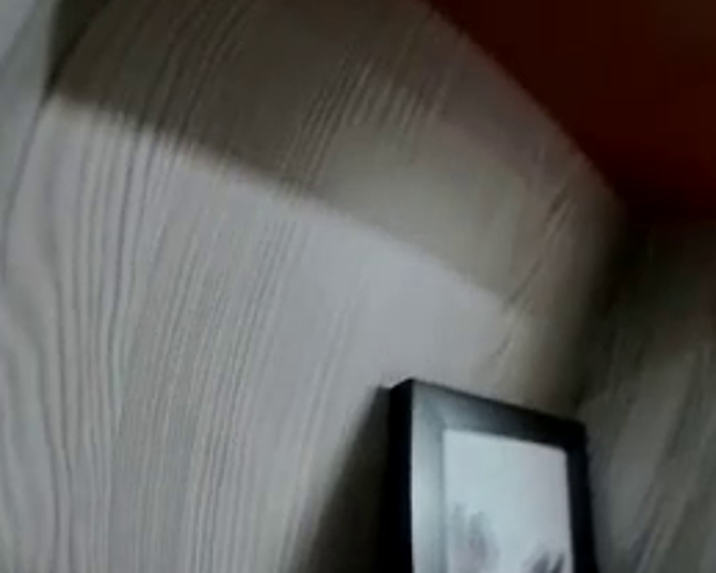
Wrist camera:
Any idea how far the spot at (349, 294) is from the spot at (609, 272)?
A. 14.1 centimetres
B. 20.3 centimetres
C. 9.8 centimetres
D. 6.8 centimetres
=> A. 14.1 centimetres
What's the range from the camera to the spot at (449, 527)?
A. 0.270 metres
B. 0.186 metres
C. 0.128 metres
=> C. 0.128 metres
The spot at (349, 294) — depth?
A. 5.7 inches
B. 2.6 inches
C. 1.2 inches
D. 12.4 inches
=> A. 5.7 inches
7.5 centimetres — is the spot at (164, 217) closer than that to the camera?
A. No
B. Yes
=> A. No
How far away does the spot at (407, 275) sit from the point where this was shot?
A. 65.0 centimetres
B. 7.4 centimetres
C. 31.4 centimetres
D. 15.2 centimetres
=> D. 15.2 centimetres
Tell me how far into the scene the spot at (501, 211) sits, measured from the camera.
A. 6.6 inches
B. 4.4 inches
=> A. 6.6 inches
